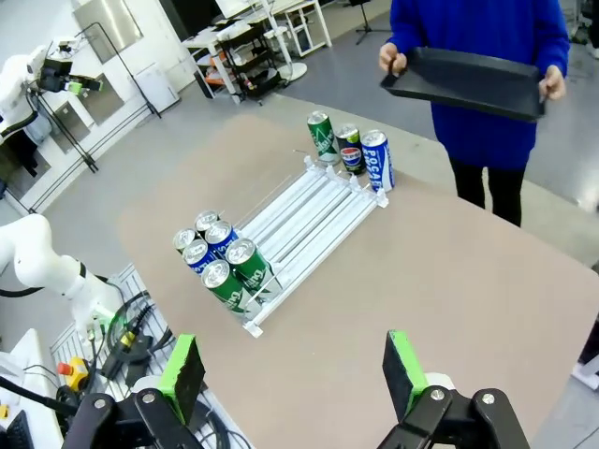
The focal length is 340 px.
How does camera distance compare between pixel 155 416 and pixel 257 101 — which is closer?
pixel 155 416

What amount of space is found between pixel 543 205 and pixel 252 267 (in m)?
1.677

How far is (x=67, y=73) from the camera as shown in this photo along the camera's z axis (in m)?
0.636

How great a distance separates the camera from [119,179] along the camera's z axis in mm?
3146

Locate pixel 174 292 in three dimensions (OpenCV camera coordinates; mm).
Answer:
(-285, 132, 730)

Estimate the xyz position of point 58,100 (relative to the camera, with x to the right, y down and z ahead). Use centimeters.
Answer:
(-292.6, -161.3, 316.6)

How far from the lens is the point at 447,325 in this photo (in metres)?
0.498

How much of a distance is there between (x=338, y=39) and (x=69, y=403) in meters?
4.030

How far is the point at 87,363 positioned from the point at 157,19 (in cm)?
416.5

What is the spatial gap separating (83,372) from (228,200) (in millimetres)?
657

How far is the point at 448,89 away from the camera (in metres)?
0.615

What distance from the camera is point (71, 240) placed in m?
2.779

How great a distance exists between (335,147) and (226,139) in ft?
1.467

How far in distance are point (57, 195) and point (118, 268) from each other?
2.432 m

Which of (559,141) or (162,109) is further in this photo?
(162,109)

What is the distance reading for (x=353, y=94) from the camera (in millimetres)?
2635

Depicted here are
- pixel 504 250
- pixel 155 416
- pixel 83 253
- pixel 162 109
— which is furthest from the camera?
pixel 162 109

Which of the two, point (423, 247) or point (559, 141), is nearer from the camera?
point (423, 247)

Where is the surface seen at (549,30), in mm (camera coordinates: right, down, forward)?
(528, -431, 486)

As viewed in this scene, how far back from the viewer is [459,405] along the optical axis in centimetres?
9.2

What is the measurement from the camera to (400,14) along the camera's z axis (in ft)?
2.304

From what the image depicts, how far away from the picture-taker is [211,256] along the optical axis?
22.66 inches

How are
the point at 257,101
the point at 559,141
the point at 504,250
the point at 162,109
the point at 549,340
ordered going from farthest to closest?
the point at 162,109 > the point at 257,101 > the point at 559,141 > the point at 504,250 > the point at 549,340
